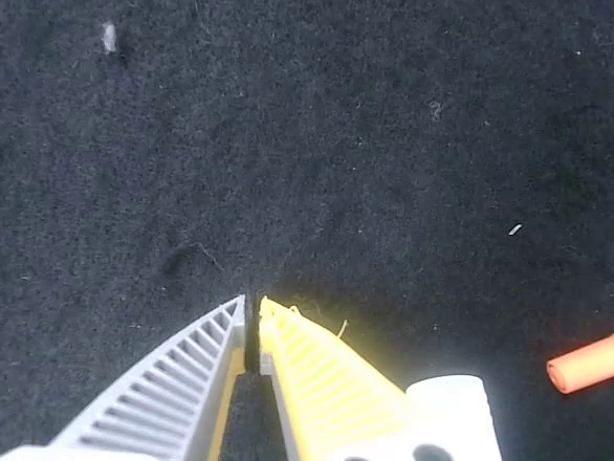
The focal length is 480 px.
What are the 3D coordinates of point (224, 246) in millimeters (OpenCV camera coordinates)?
(-23, 5, 134)

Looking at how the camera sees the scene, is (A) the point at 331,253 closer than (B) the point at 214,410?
No

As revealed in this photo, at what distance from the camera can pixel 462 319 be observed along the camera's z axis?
0.134 metres

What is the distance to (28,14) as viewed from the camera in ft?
0.457

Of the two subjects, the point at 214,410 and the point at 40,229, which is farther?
the point at 40,229

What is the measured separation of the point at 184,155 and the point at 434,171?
0.236 feet

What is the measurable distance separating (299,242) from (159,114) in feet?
0.179

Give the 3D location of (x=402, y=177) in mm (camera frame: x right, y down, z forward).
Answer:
(28, -15, 137)

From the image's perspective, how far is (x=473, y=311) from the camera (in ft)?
0.440

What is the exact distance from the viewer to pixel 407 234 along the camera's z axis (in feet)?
0.445

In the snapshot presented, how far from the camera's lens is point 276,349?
0.103 metres

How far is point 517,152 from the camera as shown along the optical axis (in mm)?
141

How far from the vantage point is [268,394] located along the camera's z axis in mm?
128

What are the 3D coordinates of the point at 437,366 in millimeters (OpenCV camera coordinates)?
(36, 37, 132)

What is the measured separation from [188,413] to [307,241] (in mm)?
62

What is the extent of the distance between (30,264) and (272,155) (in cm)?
7.4

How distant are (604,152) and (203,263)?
0.397 feet

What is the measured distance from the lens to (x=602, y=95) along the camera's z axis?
0.144 metres

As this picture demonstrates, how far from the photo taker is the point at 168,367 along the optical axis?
0.315 ft

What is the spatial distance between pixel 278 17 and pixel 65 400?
12.4 cm

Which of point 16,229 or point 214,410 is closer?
point 214,410
